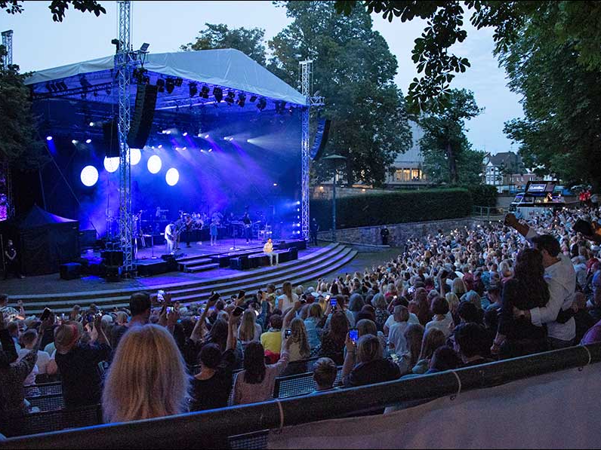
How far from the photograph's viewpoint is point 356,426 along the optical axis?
4.70ft

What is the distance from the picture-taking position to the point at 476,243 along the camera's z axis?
14.6 metres

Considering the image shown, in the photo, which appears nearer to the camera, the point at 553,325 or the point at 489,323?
the point at 553,325

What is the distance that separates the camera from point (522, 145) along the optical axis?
107 ft

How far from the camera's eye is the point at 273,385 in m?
3.82

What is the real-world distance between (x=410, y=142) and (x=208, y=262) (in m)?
20.8

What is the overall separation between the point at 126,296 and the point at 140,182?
10.5 m

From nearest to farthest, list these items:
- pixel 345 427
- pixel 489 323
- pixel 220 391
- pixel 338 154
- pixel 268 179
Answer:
pixel 345 427 → pixel 220 391 → pixel 489 323 → pixel 268 179 → pixel 338 154

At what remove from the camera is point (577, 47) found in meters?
5.57

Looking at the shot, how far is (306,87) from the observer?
22171 millimetres

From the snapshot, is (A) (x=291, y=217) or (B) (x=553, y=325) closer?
(B) (x=553, y=325)

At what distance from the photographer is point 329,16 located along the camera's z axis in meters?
31.4

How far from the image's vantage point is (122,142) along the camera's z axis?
50.4 ft

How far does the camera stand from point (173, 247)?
752 inches

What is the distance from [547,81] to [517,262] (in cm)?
2332

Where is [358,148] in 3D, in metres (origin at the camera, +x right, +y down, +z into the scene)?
(3.50, -4.67, 31.78)

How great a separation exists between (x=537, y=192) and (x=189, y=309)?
93.7 ft

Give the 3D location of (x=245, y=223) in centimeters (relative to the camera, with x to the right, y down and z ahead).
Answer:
(-256, -7, 2468)

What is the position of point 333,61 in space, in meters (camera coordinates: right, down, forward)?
(1.91, -9.52, 30.50)

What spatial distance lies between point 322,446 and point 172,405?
0.94 meters

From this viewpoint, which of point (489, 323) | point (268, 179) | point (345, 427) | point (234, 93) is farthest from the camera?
point (268, 179)

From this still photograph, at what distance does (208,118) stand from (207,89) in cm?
766
